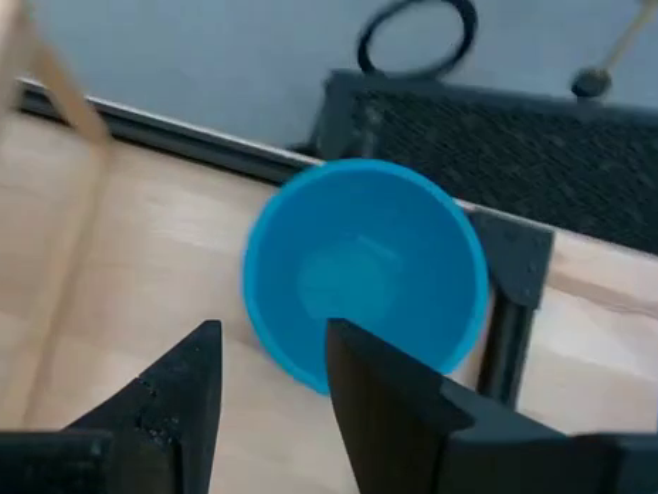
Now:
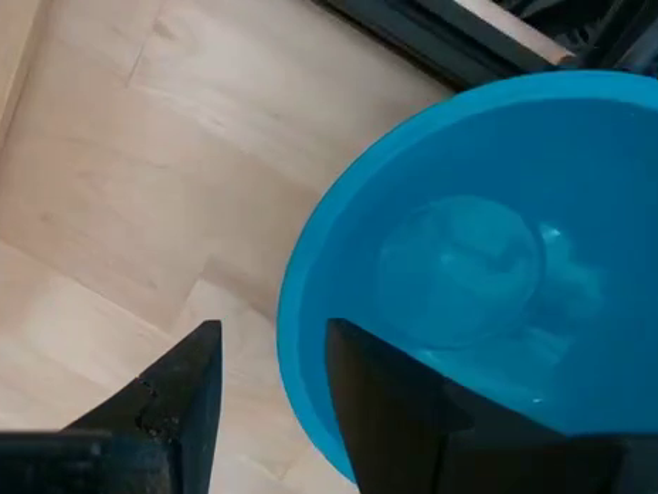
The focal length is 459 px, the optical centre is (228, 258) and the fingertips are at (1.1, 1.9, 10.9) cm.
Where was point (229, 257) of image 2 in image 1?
[214, 313]
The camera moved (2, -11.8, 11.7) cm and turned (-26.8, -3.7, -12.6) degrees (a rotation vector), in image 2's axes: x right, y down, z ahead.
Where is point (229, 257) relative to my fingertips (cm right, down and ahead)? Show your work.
Same point in image 1: (214, 313)
Lens distortion: small
Corrected for the turn = (214, 313) rotated by (26.8, 3.7, 12.6) degrees = (257, 92)
Disparity in y = 92 − 257 = -165 px
Pixels from centre = 92 − 258 = -166 px
Depth = (focal length × move down − pixels from centre × move ahead) / disparity = (459 × (-11.8) − (-166) × 11.7) / (-165) = (-5416.2 − (-1942.2)) / (-165) = -3474 / (-165) = 21.1 cm
Right of the camera = (x − centre x) × depth / focal length = (229 − 228) × 21.1 / 459 = 0.0 cm
Down from the camera = (y − centre y) × depth / focal length = (257 − 258) × 21.1 / 459 = 0.0 cm
From the fingertips = (right, down, depth) − fingertips = (0.0, 0.0, 21.1) − (1.1, 1.9, 10.9) = (-1.1, -1.9, 10.2) cm
Between the fingers? no
